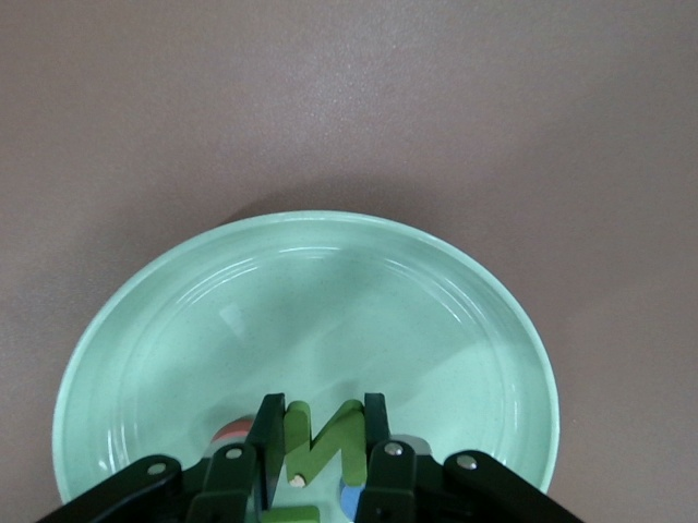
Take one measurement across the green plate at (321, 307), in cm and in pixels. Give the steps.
Physical span ≈ 17.3 cm
Opposite edges: (71, 358), (543, 348)
Apparent span = √((543 − 71)² + (358 − 348)²) = 472 px
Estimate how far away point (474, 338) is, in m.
0.179
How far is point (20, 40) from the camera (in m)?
0.148
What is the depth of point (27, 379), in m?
0.176
